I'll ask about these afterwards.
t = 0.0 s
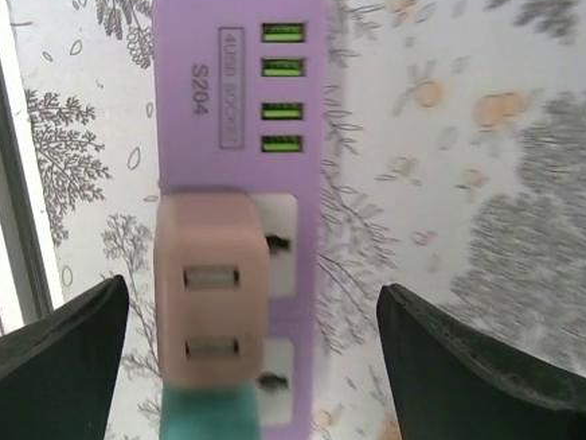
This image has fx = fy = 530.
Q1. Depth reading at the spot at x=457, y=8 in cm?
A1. Its depth is about 18.3 centimetres.

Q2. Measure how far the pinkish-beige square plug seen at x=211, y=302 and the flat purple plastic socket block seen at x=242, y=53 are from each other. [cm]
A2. The distance is about 7.1 centimetres.

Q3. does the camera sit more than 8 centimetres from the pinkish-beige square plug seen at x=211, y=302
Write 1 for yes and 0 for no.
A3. 1

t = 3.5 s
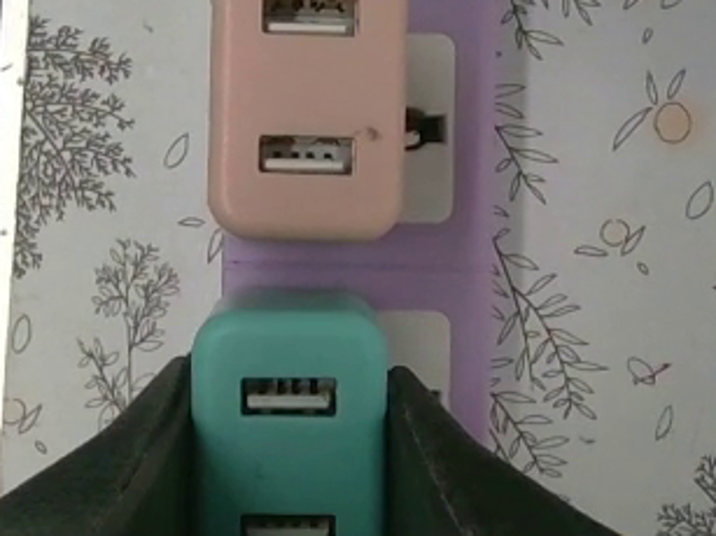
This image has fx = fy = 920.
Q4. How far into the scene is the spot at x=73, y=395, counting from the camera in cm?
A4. About 19.2 centimetres from the camera.

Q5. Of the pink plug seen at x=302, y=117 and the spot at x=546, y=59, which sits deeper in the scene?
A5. That would be the spot at x=546, y=59.

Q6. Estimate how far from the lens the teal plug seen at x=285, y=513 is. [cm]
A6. It's roughly 11.8 centimetres from the lens.

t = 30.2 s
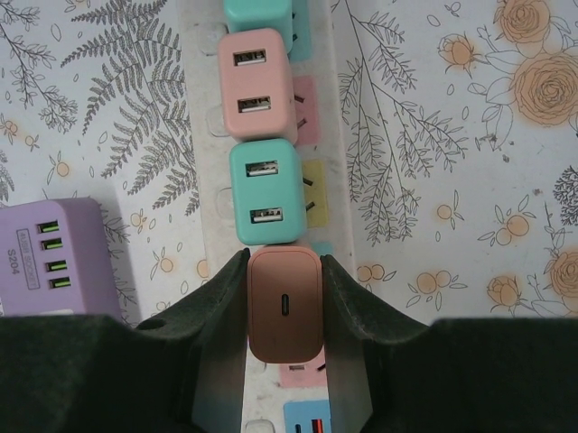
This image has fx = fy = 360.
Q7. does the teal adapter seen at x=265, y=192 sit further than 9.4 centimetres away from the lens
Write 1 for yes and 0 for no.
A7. 1

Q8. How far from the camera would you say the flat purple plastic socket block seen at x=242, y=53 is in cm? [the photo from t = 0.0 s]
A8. Roughly 14.7 centimetres from the viewpoint.

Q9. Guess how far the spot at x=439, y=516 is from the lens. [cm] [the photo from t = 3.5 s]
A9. Roughly 8.7 centimetres.

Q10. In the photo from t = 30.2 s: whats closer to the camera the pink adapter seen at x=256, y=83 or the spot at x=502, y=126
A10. the pink adapter seen at x=256, y=83

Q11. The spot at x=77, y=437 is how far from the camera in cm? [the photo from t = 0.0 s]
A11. About 10.6 centimetres from the camera.

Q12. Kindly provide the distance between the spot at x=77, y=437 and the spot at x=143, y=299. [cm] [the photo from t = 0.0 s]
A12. Best guess: 9.1 centimetres.

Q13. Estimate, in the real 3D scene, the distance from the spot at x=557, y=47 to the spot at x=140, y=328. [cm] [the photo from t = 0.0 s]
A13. Approximately 18.3 centimetres.

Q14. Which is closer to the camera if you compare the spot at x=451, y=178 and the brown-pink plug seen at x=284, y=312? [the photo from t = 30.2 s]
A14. The nearer one is the brown-pink plug seen at x=284, y=312.

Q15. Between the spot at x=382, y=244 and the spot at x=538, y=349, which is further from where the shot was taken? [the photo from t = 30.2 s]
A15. Looks like the spot at x=382, y=244.

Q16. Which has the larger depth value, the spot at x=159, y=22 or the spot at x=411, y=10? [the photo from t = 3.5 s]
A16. My answer is the spot at x=159, y=22.

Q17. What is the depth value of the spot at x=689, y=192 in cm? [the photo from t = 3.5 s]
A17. I'd estimate 20.0 centimetres.

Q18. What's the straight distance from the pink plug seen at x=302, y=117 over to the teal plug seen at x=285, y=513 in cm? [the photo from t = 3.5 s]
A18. About 5.1 centimetres apart.

